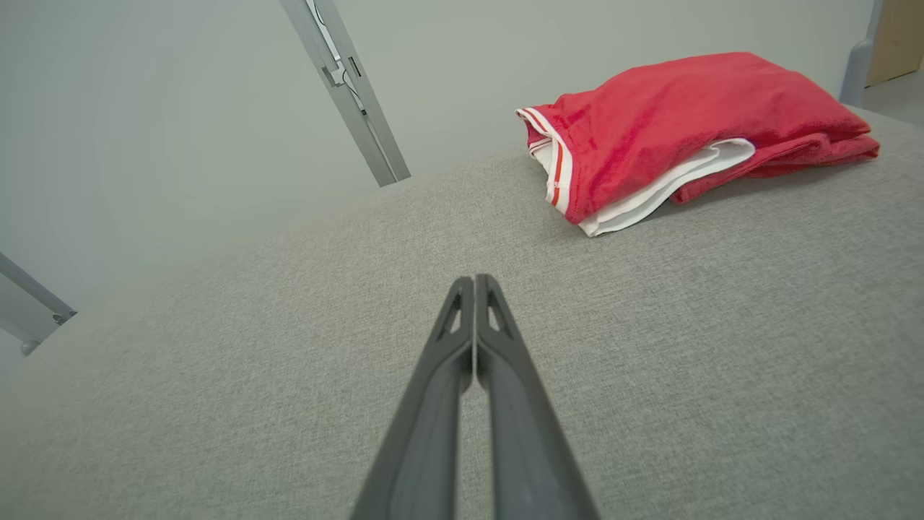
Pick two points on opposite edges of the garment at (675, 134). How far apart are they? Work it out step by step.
True size: about 19.8 cm
Opposite edges: (546, 172), (825, 92)
Size in pixels = sqrt((825 - 546)^2 + (172 - 92)^2) = 290 px
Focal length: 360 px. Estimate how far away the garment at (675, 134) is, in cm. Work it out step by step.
Distance = focal length * true size / size in pixels = 360 * 19.8 / 290 = 24.6 cm
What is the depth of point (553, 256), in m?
0.25
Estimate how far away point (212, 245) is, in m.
0.86
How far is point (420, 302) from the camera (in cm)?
25.6
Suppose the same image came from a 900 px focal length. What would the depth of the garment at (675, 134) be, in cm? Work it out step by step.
Distance = focal length * true size / size in pixels = 900 * 19.8 / 290 = 61.4 cm
